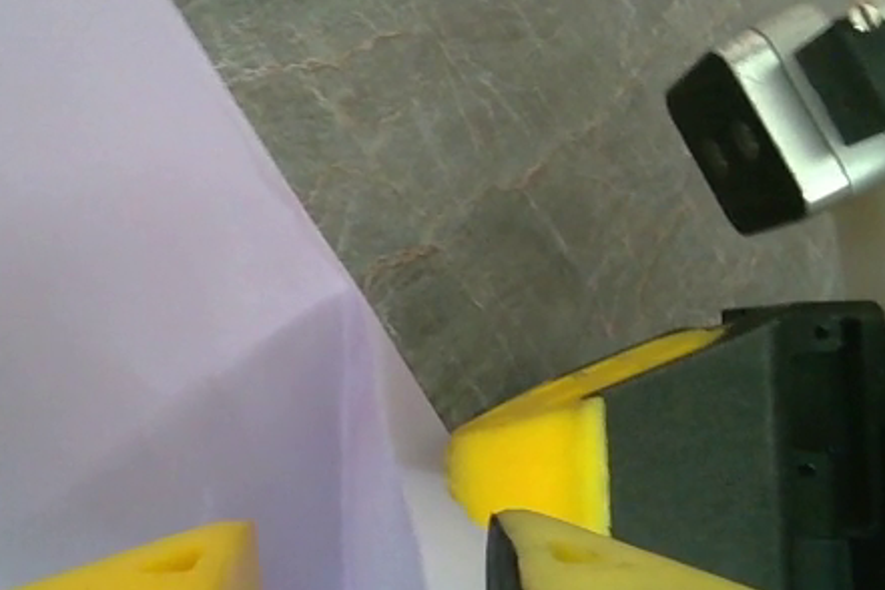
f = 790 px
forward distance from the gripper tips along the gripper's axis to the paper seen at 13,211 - 66 mm
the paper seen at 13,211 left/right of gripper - left
